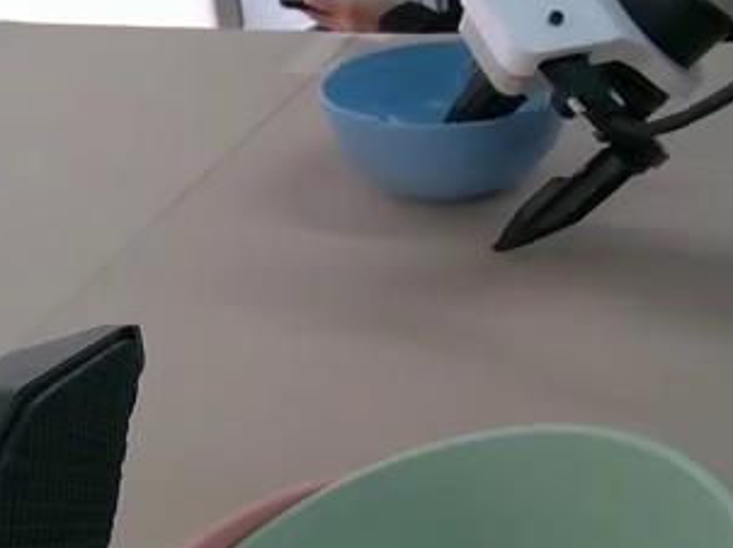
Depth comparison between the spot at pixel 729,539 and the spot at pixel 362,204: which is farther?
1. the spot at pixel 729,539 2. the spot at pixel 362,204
2
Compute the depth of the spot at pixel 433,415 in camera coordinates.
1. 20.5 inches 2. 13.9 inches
2
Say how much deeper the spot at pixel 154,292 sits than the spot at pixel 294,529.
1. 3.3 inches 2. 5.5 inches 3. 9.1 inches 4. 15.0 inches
3
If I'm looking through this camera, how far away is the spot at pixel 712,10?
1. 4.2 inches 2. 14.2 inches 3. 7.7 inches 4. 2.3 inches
2
